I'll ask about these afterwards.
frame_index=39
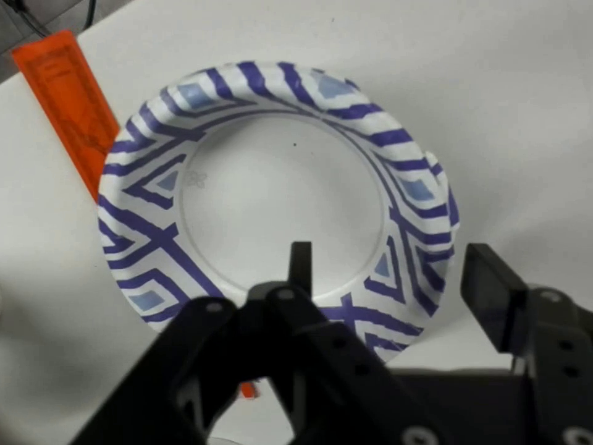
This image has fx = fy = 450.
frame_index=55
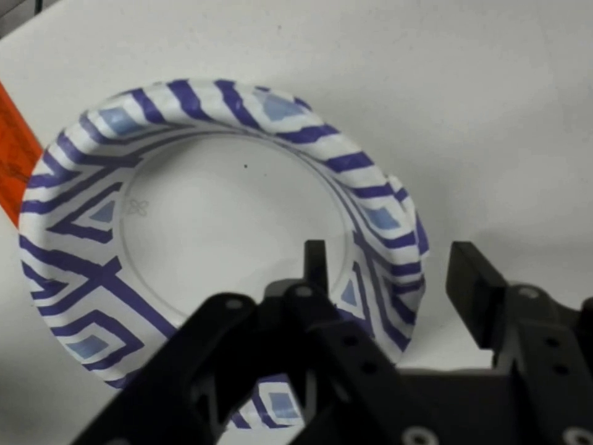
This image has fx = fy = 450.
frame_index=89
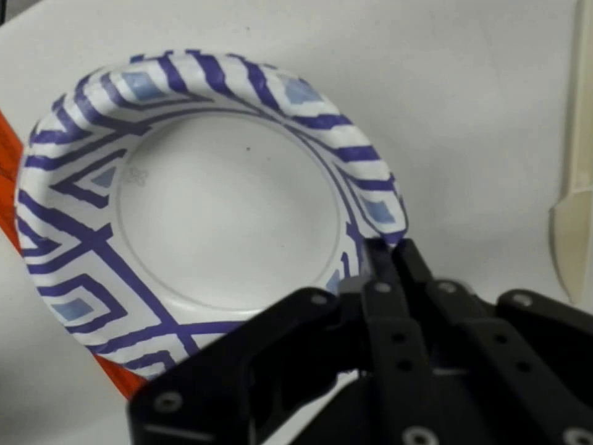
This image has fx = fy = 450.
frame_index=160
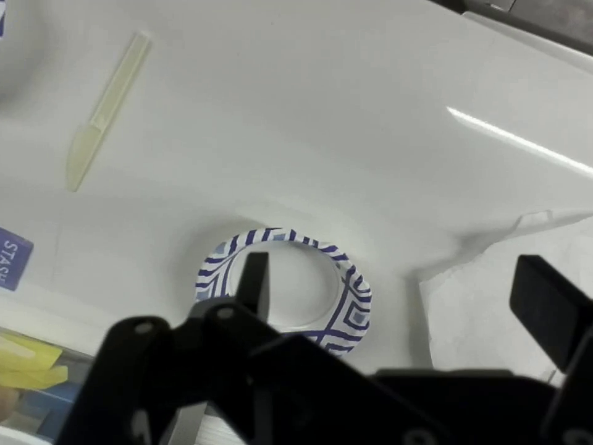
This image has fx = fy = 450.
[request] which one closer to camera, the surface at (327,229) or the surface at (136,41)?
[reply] the surface at (136,41)
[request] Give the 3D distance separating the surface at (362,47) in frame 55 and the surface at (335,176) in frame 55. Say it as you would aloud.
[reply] five centimetres
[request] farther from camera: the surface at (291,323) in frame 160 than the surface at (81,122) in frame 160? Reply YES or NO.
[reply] YES
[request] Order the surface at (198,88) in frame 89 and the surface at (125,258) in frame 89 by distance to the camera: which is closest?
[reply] the surface at (198,88) in frame 89
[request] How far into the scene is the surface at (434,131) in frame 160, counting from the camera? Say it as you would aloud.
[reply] thirty-four centimetres
